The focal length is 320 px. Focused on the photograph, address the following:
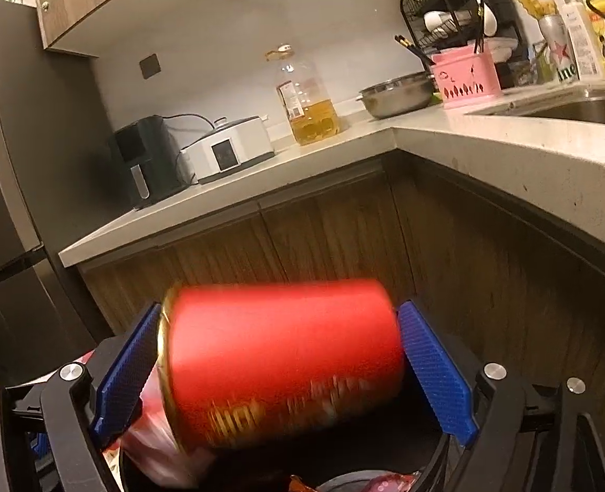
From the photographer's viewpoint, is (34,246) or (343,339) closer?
(343,339)

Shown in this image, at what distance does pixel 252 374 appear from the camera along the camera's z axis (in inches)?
3.68

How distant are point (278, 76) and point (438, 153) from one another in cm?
74.0

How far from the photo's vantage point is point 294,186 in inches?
28.61

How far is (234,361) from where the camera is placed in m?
0.094

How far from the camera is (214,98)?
1169 mm

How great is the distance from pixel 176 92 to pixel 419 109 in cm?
95.1

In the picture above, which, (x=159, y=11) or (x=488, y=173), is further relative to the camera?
(x=159, y=11)

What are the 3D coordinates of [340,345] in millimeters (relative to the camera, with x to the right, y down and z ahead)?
(13, 33, 103)

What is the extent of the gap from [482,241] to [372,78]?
0.959 metres

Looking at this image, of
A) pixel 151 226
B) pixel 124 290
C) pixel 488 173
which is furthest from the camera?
pixel 124 290

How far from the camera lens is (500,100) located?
539 millimetres

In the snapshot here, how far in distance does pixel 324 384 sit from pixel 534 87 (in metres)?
0.910

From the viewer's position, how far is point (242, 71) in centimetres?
113.1

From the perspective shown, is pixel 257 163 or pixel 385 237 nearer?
pixel 385 237

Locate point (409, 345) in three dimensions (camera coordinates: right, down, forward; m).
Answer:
(0.037, 0.034, 0.104)

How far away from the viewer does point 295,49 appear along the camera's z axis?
43.14 inches

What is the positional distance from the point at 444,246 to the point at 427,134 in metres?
0.278

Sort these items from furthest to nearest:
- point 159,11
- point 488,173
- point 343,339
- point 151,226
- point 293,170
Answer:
point 159,11 → point 151,226 → point 293,170 → point 488,173 → point 343,339

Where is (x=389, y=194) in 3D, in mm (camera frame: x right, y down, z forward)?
(202, -116, 724)

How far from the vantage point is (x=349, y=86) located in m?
1.144

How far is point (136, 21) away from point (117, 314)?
3.754ft

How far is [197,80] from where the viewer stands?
3.753 ft
